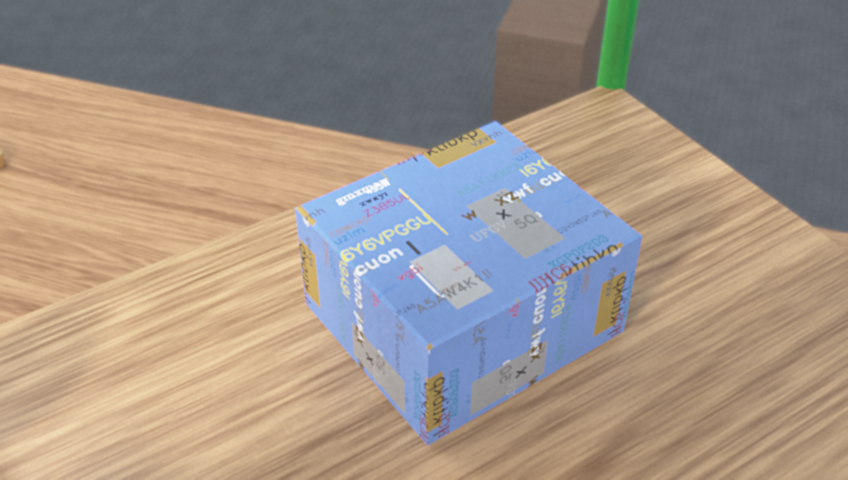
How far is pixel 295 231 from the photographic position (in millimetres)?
304

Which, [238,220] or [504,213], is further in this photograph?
[238,220]

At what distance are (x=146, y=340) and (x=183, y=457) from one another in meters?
0.041

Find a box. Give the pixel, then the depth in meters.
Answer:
[465,275], 0.238 meters

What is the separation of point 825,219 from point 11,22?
6.635ft

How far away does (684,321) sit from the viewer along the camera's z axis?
27.7cm

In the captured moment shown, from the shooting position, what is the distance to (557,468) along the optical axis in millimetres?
242

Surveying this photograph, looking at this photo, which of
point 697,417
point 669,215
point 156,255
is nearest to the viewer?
point 697,417

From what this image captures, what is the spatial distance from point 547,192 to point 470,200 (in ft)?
0.066

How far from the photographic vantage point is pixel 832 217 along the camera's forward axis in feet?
6.743

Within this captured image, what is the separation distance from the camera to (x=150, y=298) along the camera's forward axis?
0.929 feet

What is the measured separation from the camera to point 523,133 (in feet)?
1.115

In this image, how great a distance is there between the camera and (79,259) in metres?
0.611

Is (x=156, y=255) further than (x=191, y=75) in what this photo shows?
No

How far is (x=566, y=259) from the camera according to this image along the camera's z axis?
0.795 feet

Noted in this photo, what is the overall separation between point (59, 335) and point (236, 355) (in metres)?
0.049

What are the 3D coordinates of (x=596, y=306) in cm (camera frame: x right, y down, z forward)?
(4.4, 1.7, 25.6)

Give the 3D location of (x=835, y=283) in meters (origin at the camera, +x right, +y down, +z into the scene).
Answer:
(0.117, 0.012, 0.288)
